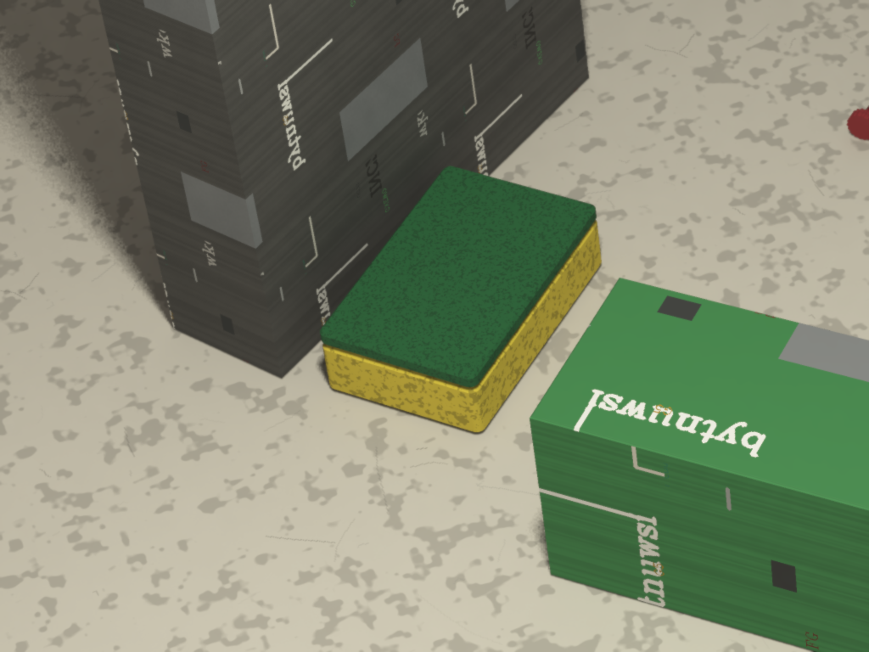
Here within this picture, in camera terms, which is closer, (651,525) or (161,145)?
(651,525)

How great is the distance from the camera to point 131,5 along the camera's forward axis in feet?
3.961

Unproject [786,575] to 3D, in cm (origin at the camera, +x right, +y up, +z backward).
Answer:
(11.4, -8.1, -115.6)

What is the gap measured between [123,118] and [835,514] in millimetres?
412

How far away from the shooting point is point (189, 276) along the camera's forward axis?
4.247ft

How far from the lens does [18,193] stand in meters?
1.392

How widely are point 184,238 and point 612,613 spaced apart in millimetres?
213

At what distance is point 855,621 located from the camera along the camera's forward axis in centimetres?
115.5

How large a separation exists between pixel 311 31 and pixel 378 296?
0.345 ft

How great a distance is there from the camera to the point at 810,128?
1.366m

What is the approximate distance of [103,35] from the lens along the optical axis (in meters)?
1.459

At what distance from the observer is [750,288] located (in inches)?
51.42

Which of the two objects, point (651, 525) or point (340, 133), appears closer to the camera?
point (651, 525)

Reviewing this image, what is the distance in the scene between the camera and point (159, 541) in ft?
4.093

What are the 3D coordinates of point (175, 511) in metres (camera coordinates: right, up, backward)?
(-0.092, -0.066, -1.257)

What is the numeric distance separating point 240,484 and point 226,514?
0.015 metres
